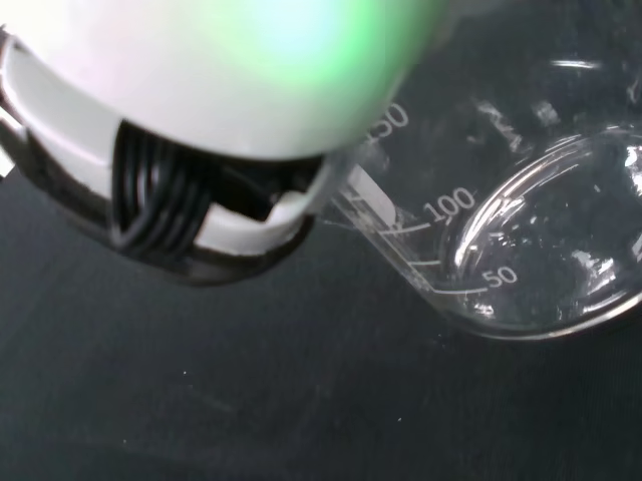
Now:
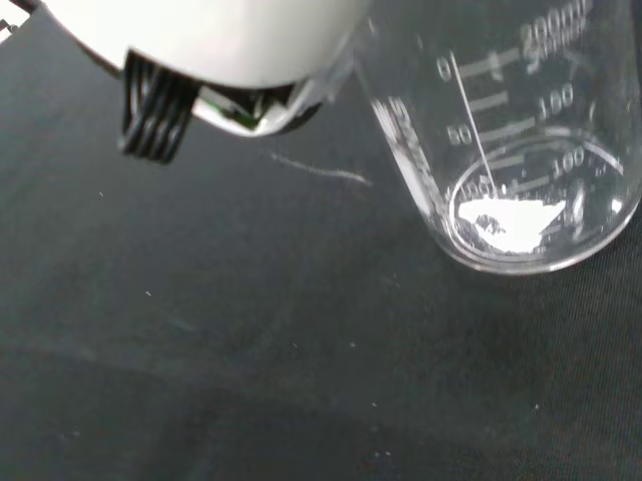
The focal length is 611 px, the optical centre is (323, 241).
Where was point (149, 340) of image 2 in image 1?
[187, 425]
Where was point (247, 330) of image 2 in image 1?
[286, 408]
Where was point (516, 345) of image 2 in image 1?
[586, 411]
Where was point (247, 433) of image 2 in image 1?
out of view
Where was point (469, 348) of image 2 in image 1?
[532, 417]
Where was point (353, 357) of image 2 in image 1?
[402, 434]
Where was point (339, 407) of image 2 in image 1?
out of view
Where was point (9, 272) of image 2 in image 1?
[51, 359]
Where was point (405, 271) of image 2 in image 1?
[451, 330]
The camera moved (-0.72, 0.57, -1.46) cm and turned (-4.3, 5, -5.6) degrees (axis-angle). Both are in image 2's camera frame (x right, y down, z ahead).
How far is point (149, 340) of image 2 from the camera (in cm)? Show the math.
In image 1: (187, 425)
Lens distortion: small
Corrected for the turn = (187, 425) rotated by (4.3, -5, 5.6) degrees = (118, 363)
Shift in x = 118 - 149 = -31 px
Pixels from centre = 118 - 323 = -205 px
Depth = (focal length * move right - pixels from centre * move ahead) / shift = (611 * (-0.72) - (-205) * (-1.46)) / (-31) = (-439.92 - 299.3) / (-31) = -739.22 / (-31) = 23.8 cm
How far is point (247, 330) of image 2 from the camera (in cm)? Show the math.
In image 1: (286, 408)
Lens distortion: small
Corrected for the turn = (286, 408) rotated by (4.3, -5, 5.6) degrees = (219, 354)
Shift in x = 219 - 247 = -28 px
Pixels from centre = 219 - 323 = -104 px
Depth = (focal length * move right - pixels from centre * move ahead) / shift = (611 * (-0.72) - (-104) * (-1.46)) / (-28) = (-439.92 - 151.84) / (-28) = -591.76 / (-28) = 21.1 cm
